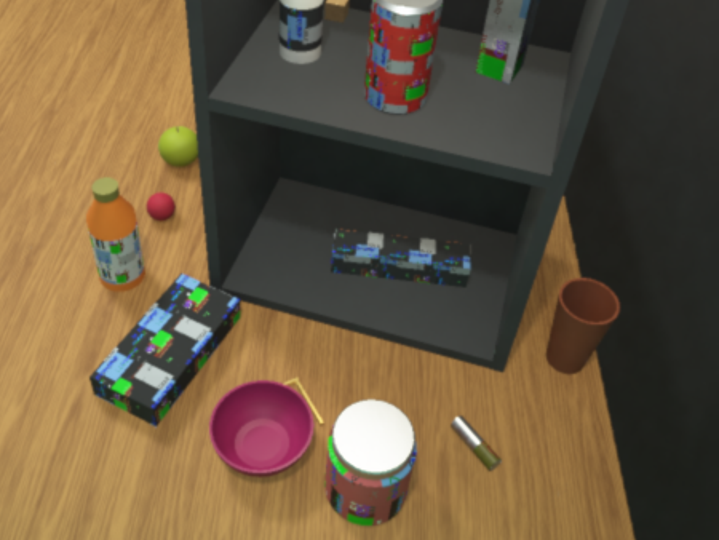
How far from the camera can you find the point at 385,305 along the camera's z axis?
3.398ft

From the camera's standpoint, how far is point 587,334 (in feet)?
3.067

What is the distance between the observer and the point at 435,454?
922mm

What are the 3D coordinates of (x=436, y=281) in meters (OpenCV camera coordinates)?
(0.100, 0.015, 1.062)

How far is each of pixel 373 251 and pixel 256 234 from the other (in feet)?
0.558

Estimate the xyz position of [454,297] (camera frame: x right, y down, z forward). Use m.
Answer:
(0.122, 0.035, 1.053)

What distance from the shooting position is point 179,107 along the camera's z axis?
1.300 meters

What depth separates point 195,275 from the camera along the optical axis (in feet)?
3.501

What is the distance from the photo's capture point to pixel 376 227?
3.698 ft

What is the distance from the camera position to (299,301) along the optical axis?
40.57 inches

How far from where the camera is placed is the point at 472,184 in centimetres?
109.4

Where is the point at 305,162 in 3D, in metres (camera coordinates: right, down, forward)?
(-0.076, -0.153, 1.146)

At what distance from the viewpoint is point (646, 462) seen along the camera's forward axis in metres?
1.401

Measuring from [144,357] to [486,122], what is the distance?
46.5 cm

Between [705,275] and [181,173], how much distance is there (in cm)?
78.9

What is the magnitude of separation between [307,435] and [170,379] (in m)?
0.167
